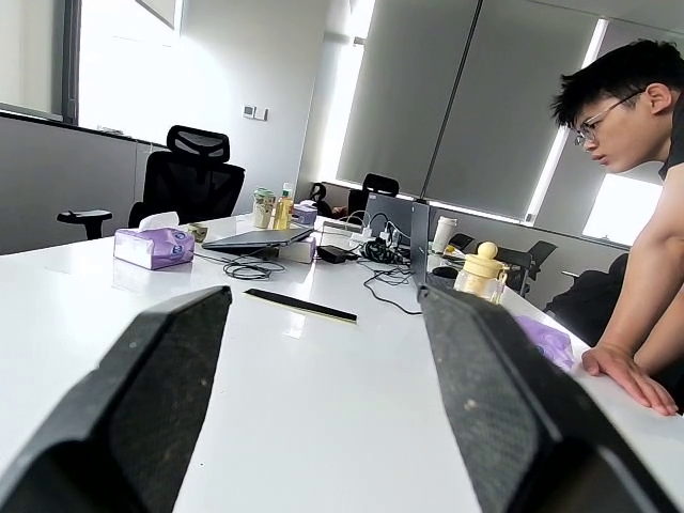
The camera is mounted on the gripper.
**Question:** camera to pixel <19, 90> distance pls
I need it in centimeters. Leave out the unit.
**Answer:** 131.0

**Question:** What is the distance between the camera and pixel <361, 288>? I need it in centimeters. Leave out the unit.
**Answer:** 79.4

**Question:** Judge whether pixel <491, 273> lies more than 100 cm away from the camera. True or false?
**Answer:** false

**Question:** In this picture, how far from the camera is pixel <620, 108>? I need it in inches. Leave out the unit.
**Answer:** 28.9

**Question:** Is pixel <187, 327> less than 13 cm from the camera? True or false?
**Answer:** true

